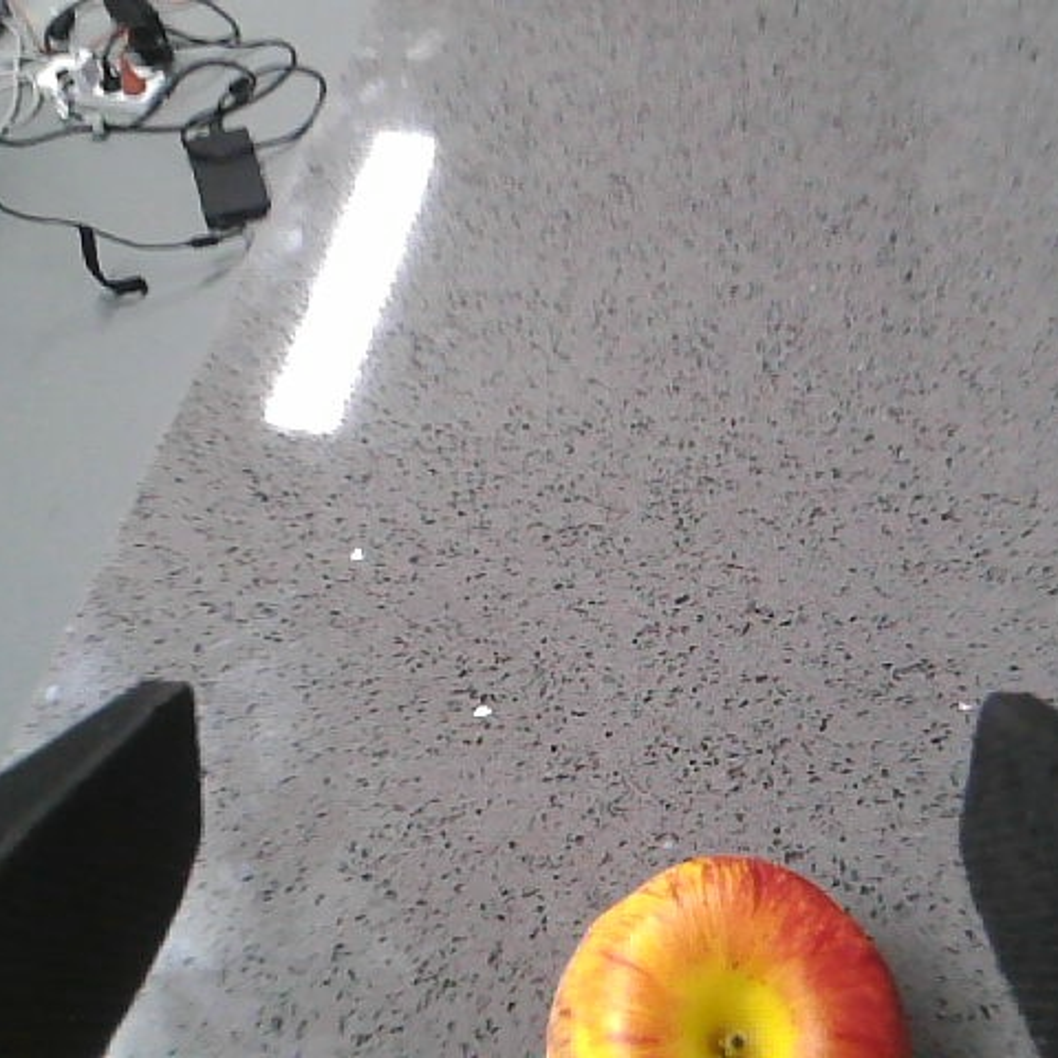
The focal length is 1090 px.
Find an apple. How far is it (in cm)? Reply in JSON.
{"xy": [730, 970], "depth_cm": 20.9}
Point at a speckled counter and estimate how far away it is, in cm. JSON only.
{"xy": [772, 333], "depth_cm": 39.0}
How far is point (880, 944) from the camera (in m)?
0.269
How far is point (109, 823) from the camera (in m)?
0.095
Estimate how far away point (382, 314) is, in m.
0.417
